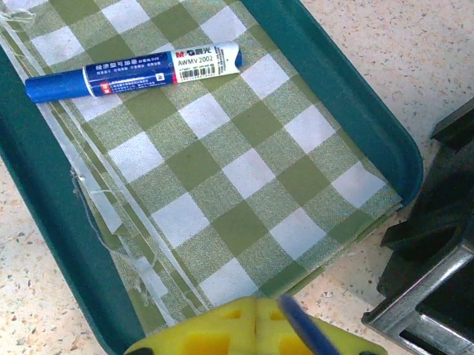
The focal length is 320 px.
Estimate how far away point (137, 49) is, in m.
0.22
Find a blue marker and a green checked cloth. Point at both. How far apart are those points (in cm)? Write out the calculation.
Blue marker: pixel (207, 61), depth ≈ 19.9 cm
Green checked cloth: pixel (226, 186), depth ≈ 19.5 cm
Difference across the image ≈ 7.9 cm
Depth difference = 19.9 − 19.5 = 0.4 cm
Straight-line distance = √(difference across the image² + depth difference²) = √(7.9² + 0.4²) = 7.9 cm
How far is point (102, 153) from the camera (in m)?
0.19
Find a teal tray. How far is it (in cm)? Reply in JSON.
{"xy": [38, 165], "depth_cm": 18.3}
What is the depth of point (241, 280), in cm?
17.8
